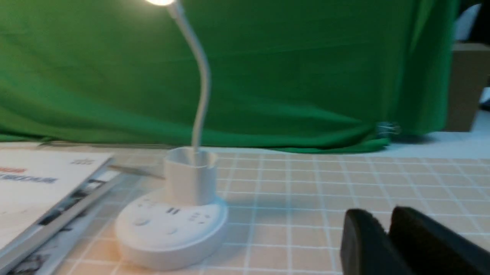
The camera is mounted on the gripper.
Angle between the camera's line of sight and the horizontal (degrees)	23
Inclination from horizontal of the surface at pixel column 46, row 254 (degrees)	2
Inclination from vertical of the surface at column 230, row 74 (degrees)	1
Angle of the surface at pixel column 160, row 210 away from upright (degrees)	87
